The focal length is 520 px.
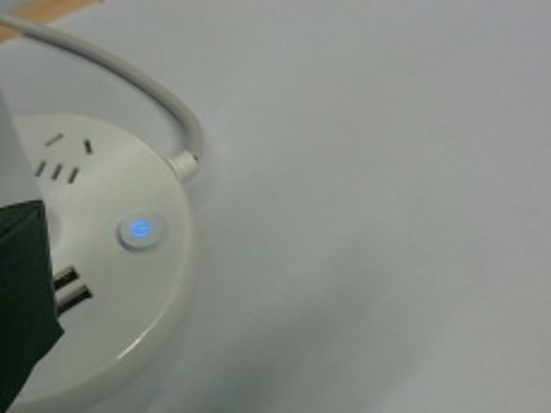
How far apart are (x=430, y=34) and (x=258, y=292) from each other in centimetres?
19.4

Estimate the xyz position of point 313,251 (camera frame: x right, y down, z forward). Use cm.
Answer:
(1.6, 1.9, 22.2)

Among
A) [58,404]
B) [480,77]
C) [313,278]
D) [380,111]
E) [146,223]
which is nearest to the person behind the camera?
[58,404]

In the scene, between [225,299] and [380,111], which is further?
[380,111]

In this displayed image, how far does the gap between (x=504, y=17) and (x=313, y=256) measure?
21.4 centimetres

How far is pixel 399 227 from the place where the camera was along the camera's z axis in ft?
0.768

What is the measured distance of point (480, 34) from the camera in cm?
31.4

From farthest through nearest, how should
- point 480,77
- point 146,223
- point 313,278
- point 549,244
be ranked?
point 480,77
point 549,244
point 313,278
point 146,223

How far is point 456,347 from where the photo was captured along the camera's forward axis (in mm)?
208

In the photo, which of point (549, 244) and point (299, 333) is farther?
point (549, 244)

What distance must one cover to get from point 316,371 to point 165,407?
2.22 inches

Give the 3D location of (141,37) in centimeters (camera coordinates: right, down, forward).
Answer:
(-7.3, -9.2, 27.7)

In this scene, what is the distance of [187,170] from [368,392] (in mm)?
111

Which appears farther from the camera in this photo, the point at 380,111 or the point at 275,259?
the point at 380,111

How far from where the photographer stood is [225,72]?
271 mm

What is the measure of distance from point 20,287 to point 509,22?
1.087 feet

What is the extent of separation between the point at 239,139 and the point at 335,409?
127 mm

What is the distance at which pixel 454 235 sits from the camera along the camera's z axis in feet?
0.774

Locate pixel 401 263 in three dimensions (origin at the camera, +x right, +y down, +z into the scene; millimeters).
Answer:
(54, 25, 225)

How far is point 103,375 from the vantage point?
0.533ft

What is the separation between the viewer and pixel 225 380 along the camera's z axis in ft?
0.621

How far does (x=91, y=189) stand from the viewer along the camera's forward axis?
190 millimetres

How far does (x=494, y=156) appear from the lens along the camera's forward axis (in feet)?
0.864
